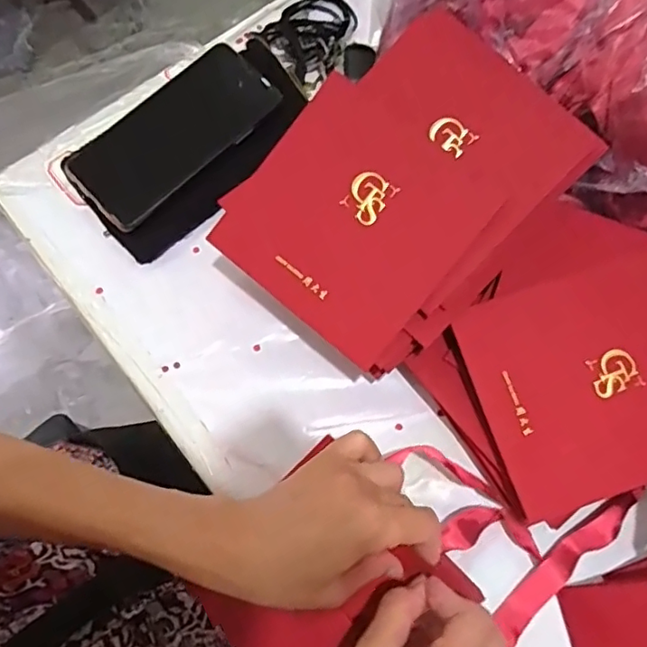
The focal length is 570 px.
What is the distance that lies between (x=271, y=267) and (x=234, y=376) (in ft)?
0.31

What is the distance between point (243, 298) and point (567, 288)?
0.756ft

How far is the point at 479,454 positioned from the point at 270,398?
0.15 m

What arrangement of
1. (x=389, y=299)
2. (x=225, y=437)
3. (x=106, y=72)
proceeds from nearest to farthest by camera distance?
1. (x=389, y=299)
2. (x=225, y=437)
3. (x=106, y=72)

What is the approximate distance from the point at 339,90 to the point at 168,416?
252 millimetres

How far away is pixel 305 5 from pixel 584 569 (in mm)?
503

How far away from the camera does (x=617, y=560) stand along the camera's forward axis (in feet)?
1.26

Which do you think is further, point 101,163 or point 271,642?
point 101,163

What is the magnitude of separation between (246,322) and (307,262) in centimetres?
8.7

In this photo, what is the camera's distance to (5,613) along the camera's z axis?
14.37 inches

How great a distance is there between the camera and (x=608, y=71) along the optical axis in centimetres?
35.9

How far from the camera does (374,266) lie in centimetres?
36.5

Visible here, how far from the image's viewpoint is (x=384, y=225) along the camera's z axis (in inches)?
14.38

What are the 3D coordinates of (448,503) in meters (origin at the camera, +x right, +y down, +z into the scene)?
(0.087, 0.125, 0.397)

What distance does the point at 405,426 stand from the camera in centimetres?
40.9

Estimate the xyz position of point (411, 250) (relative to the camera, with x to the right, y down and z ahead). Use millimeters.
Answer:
(55, -46, 361)

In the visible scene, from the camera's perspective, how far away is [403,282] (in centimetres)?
36.2

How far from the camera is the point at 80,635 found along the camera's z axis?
37.3cm

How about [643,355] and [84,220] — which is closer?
[643,355]

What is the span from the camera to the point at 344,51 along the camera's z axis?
1.616 ft

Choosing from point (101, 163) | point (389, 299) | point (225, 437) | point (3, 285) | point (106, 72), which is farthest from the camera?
point (3, 285)

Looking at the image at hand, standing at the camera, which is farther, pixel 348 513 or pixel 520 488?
pixel 520 488

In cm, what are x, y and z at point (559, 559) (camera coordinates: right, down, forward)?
(15.6, 15.6, 37.8)
